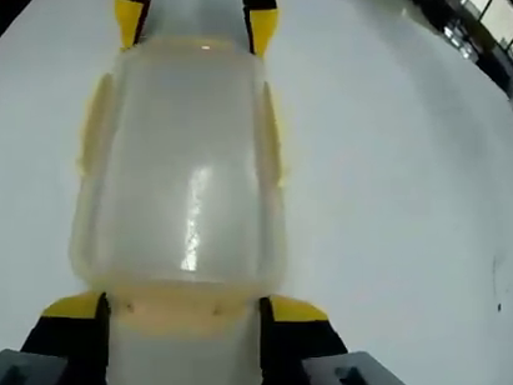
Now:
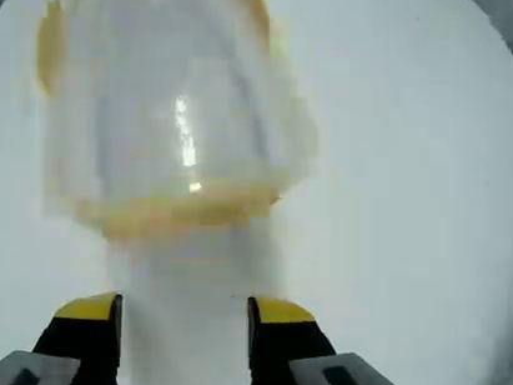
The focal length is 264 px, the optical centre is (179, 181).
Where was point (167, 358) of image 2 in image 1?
out of view
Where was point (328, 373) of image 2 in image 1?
on the gripper
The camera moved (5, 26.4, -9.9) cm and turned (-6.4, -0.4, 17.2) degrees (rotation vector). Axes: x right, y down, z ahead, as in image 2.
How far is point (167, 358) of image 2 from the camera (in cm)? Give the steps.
Same point in image 1: out of view, so can't triangulate
Estimated depth ≈ 13.2 cm
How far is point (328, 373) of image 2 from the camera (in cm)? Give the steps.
Same point in image 1: it moves with the camera, so can't triangulate
Estimated depth ≈ 5.0 cm
